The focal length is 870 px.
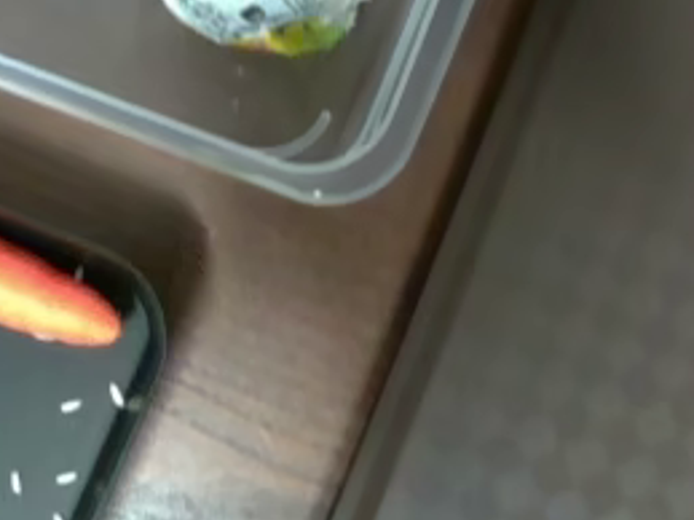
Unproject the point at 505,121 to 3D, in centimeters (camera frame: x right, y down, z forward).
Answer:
(5.1, -4.5, 27.8)

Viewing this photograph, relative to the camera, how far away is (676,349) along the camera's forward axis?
0.28 meters

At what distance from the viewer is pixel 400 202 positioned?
27.7 centimetres

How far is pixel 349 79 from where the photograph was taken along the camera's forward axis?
0.897ft

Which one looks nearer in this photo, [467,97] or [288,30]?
[288,30]

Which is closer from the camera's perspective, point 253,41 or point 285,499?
point 253,41

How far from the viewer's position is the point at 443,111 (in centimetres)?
27.8

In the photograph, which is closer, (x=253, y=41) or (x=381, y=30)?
(x=253, y=41)

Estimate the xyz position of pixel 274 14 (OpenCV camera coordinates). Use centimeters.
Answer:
(-1.8, -6.2, 21.7)

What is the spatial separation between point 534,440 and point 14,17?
208 mm

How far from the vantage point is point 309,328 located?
0.27 metres

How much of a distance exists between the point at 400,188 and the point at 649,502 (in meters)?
0.13

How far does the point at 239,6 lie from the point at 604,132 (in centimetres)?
13.0

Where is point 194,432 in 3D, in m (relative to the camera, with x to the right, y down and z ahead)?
(-0.046, 0.052, 0.269)

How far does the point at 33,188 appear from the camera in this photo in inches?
10.51

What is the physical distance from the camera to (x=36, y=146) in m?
0.27

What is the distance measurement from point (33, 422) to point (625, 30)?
223mm

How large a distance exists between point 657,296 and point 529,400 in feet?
0.18

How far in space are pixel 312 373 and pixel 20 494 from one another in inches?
3.64

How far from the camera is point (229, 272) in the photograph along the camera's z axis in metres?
0.27

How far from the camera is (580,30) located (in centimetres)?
28.1
